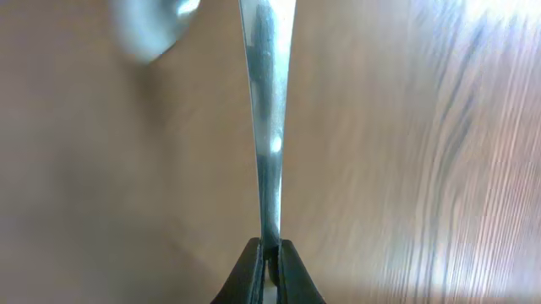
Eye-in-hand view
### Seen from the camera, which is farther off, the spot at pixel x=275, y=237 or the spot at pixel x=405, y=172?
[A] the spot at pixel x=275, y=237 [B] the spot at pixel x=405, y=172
B

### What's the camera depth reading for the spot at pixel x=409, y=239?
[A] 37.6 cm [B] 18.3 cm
B

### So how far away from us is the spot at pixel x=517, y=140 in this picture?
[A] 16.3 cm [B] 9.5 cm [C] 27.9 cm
A

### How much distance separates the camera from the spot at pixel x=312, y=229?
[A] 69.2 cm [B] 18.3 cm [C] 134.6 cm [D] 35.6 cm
B

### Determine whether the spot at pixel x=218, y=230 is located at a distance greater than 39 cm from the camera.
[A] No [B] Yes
A

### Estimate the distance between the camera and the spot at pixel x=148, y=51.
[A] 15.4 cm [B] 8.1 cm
A

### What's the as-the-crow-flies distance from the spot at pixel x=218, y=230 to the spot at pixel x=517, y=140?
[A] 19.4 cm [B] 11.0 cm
A

